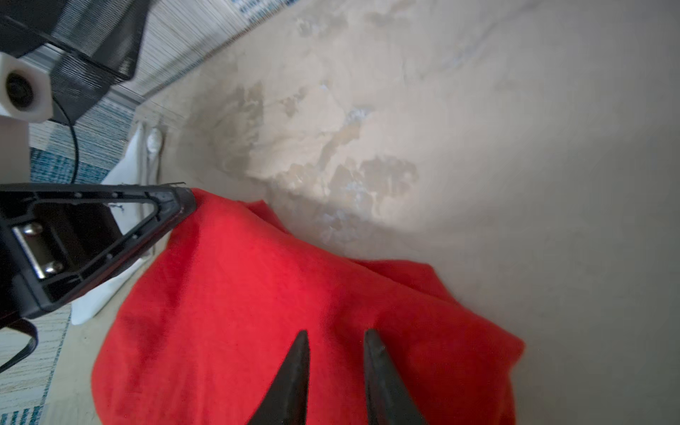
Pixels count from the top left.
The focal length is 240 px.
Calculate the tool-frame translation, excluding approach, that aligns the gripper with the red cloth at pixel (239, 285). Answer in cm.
left 6.0 cm, then down 2.1 cm

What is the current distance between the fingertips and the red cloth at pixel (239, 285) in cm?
about 8.3 cm

